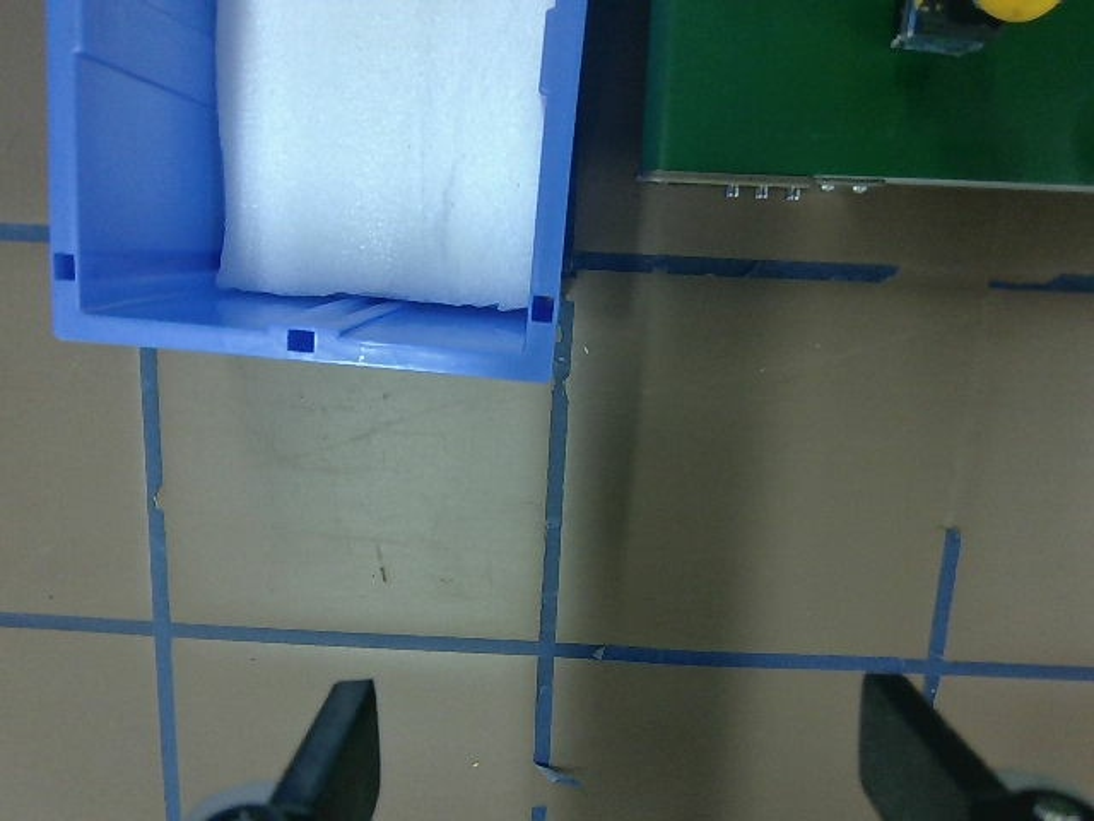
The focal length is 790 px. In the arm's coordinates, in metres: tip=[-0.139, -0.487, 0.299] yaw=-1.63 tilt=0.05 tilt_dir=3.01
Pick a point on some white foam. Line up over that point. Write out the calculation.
White foam: at (382, 120)
Where the gripper would land: (578, 429)
Gap right in the picture ≈ -0.096 m
Gap up in the picture ≈ 0.166 m
Picture right, in the arm's axes = (cos(yaw), sin(yaw)) = (cos(-1.63), sin(-1.63)) = (-0.059, -0.998)
Picture up, in the arm's axes = (-sin(yaw), cos(yaw)) = (0.998, -0.059)
Move = gap right × picture right + gap up × picture up = -0.096 × (-0.059, -0.998) + 0.166 × (0.998, -0.059) = (0.171, 0.086) m
Target = tip + move = (-0.139, -0.487) + (0.171, 0.086) = (0.032, -0.401) m
Length of the move = √(0.171² + 0.086²) = 0.191 m
Lined up before moving (within 0.02 m)? 0.191 ≥ 0.02, so no
